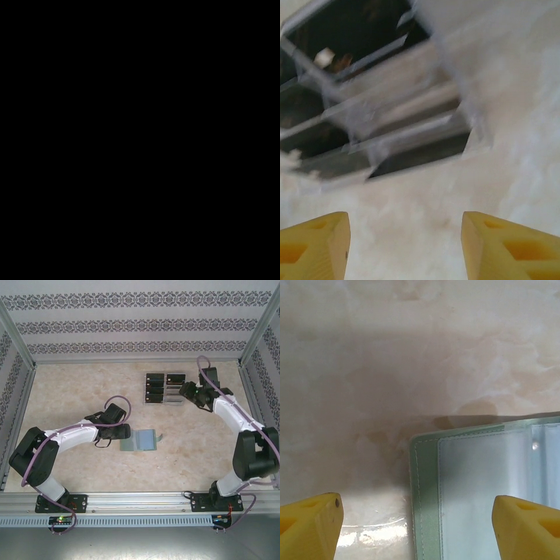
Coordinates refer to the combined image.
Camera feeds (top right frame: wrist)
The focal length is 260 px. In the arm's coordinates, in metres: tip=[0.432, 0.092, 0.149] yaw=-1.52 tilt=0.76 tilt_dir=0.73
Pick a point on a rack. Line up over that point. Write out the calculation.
Rack: pixel (457, 106)
Going straight down, the gripper lands at: (491, 186)
Offset right in the image ≈ -0.027 m
Offset up in the image ≈ 0.067 m
Image right, in the arm's axes = (cos(yaw), sin(yaw)) = (cos(-1.52), sin(-1.52)) = (0.051, -0.999)
Image up, in the arm's axes = (-sin(yaw), cos(yaw)) = (0.999, 0.051)
Move = offset right × image right + offset up × image up = -0.027 × (0.051, -0.999) + 0.067 × (0.999, 0.051) = (0.066, 0.030) m
Target = tip + move = (0.432, 0.092) + (0.066, 0.030) = (0.498, 0.122) m
Distance to move = √(0.066² + 0.030²) = 0.072 m
Lined up before moving (within 0.02 m)? 0.072 ≥ 0.02, so no
